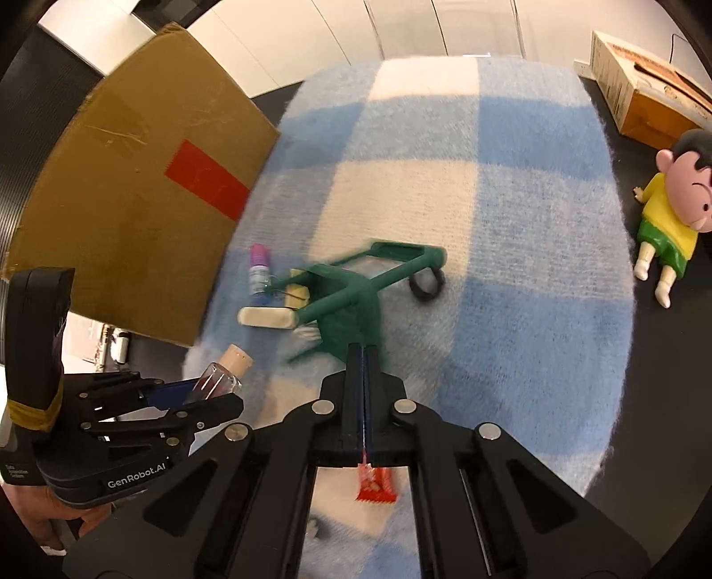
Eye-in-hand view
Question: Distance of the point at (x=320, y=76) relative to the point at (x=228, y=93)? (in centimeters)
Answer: 17.3cm

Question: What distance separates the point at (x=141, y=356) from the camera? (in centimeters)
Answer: 32.2cm

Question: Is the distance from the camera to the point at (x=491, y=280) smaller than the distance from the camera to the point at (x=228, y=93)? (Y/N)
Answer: Y

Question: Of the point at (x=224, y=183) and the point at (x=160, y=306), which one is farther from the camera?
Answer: the point at (x=224, y=183)

